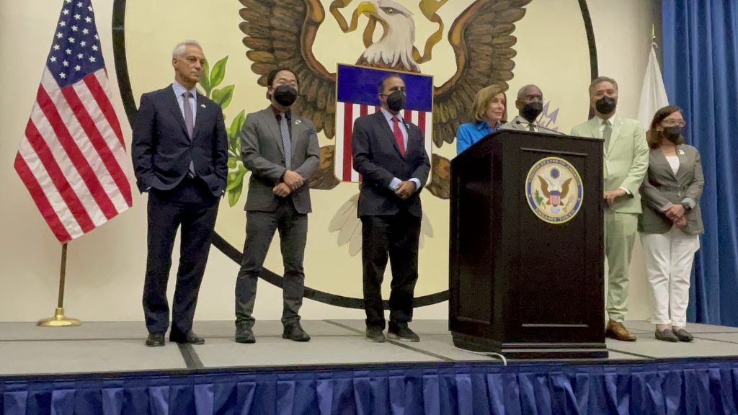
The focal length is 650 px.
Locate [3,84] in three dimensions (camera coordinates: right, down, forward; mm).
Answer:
(-2345, -789, 4148)

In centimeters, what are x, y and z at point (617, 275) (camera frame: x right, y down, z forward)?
(145, 40, 378)

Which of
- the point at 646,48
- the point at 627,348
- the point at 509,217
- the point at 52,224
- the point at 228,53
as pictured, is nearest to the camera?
the point at 509,217

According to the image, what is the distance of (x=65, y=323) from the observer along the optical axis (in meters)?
3.88

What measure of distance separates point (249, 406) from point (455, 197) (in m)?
1.48

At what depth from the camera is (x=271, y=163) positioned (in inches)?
128

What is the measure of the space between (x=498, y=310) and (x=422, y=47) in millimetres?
2887

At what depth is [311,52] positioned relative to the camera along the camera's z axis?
4.80 m

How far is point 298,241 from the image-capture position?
3.37 m

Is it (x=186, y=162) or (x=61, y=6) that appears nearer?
(x=186, y=162)

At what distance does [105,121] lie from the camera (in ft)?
13.3

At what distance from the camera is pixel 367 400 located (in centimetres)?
254

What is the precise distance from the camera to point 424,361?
104 inches

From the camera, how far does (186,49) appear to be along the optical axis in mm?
3082

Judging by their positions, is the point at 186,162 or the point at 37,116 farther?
the point at 37,116

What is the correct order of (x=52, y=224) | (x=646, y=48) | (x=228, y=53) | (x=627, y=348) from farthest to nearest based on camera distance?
(x=646, y=48), (x=228, y=53), (x=52, y=224), (x=627, y=348)

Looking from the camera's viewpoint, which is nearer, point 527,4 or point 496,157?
point 496,157

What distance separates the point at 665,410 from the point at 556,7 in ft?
12.2

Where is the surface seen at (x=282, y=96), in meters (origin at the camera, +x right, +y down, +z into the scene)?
(-0.44, -0.57, 3.32)

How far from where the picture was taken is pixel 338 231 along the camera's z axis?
15.8 feet

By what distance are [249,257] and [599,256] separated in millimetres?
1693

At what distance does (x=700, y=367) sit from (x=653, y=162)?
133 centimetres

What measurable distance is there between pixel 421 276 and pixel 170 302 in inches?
73.5
